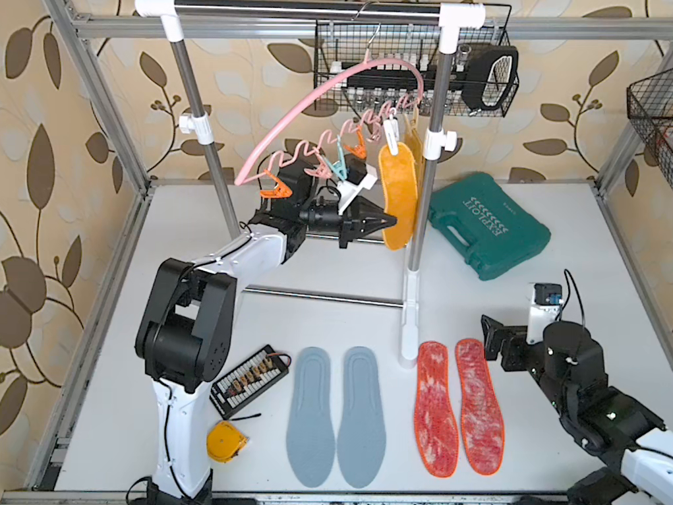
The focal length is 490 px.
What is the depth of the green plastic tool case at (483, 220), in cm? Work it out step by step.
Actual size ≈ 18.8 cm
Edge pixels: (453, 244), (513, 195)
Size in pixels = √((513 - 453)² + (244 - 195)²) = 77 px
Depth = focal length · actual size / size in pixels = 490 · 18.8 / 77 = 119.6 cm
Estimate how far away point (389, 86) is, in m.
0.862
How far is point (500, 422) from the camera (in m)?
0.852
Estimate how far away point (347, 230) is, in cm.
80.1
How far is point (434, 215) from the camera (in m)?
1.109
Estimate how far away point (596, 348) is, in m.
0.597
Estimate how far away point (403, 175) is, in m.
0.808
